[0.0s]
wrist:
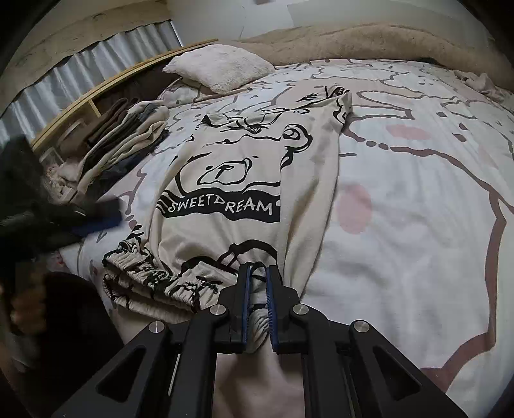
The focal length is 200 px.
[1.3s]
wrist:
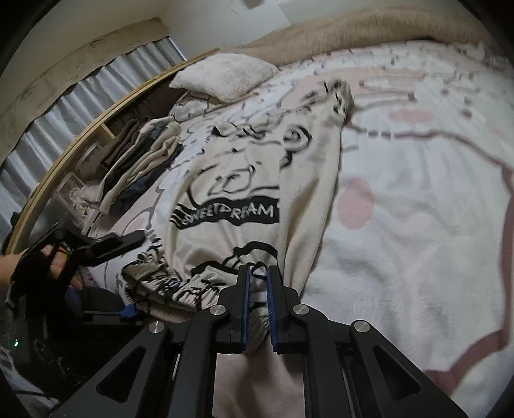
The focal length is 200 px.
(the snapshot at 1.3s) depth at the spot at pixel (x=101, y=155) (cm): 37.0
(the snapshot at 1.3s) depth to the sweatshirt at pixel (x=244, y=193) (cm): 16.5
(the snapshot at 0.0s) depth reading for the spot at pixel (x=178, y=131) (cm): 47.8
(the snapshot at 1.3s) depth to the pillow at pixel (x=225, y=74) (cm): 63.1
